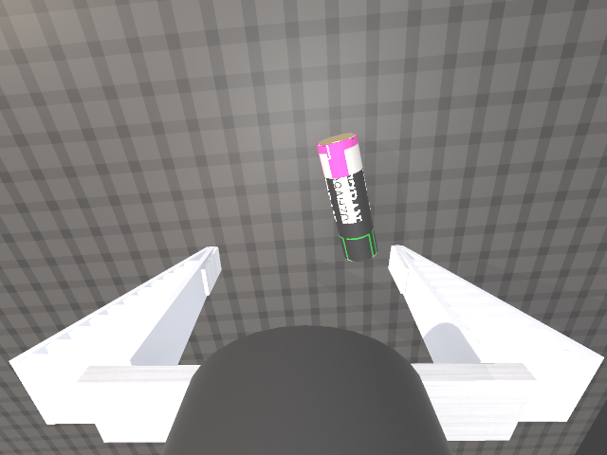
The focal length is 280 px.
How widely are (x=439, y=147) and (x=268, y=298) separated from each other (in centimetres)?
14.5

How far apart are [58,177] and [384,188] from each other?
7.50 inches

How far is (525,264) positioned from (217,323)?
8.69 inches

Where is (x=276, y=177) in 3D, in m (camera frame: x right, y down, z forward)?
(-0.016, -0.029, 0.165)

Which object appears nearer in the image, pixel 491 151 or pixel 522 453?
pixel 491 151

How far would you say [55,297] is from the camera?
0.662 ft

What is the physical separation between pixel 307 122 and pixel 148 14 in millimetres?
88

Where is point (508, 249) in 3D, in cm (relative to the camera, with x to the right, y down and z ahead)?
(13.5, 1.5, 18.7)

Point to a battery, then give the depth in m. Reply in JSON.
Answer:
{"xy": [348, 195], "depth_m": 0.148}

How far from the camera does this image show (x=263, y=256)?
18.8 centimetres

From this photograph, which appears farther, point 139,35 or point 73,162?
point 73,162

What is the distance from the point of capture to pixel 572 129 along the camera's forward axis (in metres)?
0.155

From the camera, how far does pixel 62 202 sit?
17.1 cm

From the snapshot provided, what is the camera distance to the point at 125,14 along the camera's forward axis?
0.132 meters

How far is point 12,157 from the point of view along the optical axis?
0.160 metres

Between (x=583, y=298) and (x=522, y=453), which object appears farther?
(x=522, y=453)

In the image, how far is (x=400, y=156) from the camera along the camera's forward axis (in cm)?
16.1

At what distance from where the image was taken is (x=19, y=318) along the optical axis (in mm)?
210
